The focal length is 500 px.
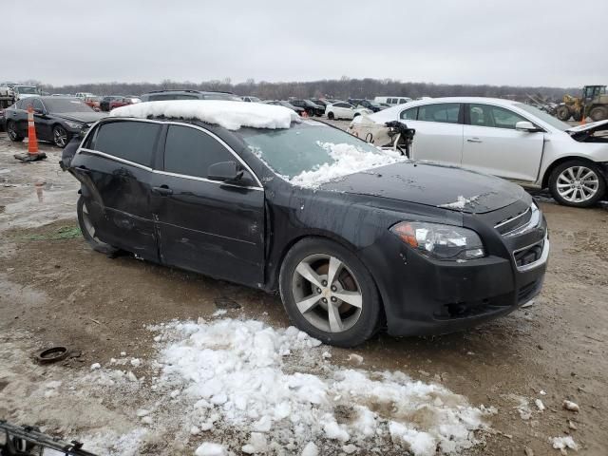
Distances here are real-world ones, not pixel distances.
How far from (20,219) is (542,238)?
6345 mm

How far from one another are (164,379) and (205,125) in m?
2.00

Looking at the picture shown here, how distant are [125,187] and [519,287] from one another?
3321mm

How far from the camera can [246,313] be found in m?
3.84

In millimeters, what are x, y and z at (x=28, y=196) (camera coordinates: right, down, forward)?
(-4513, -522, 8125)

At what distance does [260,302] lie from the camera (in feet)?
13.3

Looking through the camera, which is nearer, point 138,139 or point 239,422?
point 239,422

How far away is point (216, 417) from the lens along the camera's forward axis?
261cm

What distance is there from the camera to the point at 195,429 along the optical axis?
8.32ft

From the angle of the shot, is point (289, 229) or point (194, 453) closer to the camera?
point (194, 453)

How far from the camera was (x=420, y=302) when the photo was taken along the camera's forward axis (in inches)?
116

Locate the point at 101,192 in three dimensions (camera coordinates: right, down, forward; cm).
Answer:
(-195, -34, 475)

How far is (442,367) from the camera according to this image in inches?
123

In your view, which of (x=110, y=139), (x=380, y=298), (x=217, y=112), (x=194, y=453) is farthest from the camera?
(x=110, y=139)

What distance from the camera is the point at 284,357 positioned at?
126 inches

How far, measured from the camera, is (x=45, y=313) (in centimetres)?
394

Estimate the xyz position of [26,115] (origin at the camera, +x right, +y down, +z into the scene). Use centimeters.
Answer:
(-832, -337, 1483)

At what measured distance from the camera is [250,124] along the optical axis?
4.02m

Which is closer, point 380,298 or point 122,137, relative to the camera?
point 380,298

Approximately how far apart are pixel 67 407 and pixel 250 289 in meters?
1.85

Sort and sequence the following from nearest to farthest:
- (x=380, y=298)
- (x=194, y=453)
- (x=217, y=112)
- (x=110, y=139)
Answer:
(x=194, y=453) < (x=380, y=298) < (x=217, y=112) < (x=110, y=139)

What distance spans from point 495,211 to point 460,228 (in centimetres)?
36

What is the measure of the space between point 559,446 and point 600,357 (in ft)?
3.56
